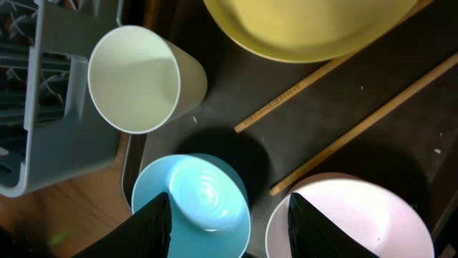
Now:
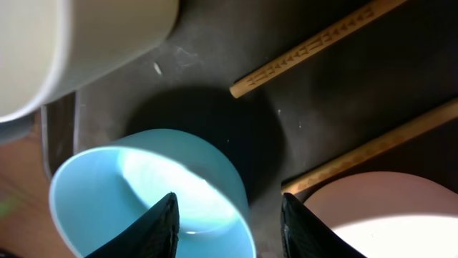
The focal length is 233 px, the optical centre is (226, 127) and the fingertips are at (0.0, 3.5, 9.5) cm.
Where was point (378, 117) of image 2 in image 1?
[317, 140]
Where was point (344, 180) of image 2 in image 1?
[305, 180]
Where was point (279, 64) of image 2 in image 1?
[259, 113]
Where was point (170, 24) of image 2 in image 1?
[203, 95]
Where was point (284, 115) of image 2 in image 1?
[266, 142]
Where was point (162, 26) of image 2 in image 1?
[198, 97]
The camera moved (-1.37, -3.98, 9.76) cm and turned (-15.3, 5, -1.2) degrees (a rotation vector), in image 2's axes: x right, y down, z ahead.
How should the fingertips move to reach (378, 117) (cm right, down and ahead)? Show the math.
Match in image 1: (317, 140)
Lens distortion: small
With the camera's turn undone = (317, 140) rotated by (15.3, -5, 1.2) degrees = (296, 79)
Shift in x = 296 - 378 = -82 px
Pixels from centre = 296 - 226 = 70 px
Depth = (focal length * move right - pixels from centre * move ahead) / shift = (233 * (-1.37) - 70 * 9.76) / (-82) = (-319.21 - 683.2) / (-82) = -1002.41 / (-82) = 12.2 cm
Right of the camera = (x - centre x) * depth / focal length = (378 - 226) * 12.2 / 233 = 8.0 cm
Down from the camera = (y - centre y) * depth / focal length = (117 - 127) * 12.2 / 233 = -0.5 cm
Offset = (right, down, depth) - fingertips = (8.0, -0.5, 12.2) - (0.0, 3.5, 9.5) = (8.0, -4.0, 2.7) cm
Would the fingertips close on that exact spot? no
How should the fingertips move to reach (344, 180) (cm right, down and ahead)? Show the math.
Match in image 1: (305, 180)
Lens distortion: small
With the camera's turn undone = (305, 180) rotated by (15.3, -5, 1.2) degrees = (281, 118)
Shift in x = 281 - 344 = -63 px
Pixels from centre = 281 - 226 = 55 px
Depth = (focal length * move right - pixels from centre * move ahead) / shift = (233 * (-1.37) - 55 * 9.76) / (-63) = (-319.21 - 536.8) / (-63) = -856.01 / (-63) = 13.6 cm
Right of the camera = (x - centre x) * depth / focal length = (344 - 226) * 13.6 / 233 = 6.9 cm
Down from the camera = (y - centre y) * depth / focal length = (180 - 127) * 13.6 / 233 = 3.1 cm
Offset = (right, down, depth) - fingertips = (6.9, 3.1, 13.6) - (0.0, 3.5, 9.5) = (6.9, -0.4, 4.1) cm
Would the fingertips close on that exact spot? no
